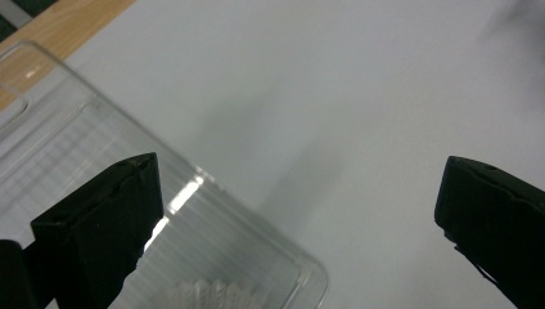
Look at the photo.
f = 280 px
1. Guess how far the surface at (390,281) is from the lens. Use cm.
It's about 21.1 cm away.
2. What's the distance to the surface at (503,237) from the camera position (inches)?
Maybe 2.5 in.
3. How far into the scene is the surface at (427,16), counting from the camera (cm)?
30.0 cm.
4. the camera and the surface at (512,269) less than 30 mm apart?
No.
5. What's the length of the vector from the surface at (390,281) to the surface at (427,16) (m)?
roughly 0.274 m
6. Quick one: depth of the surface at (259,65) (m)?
The depth is 0.274 m.
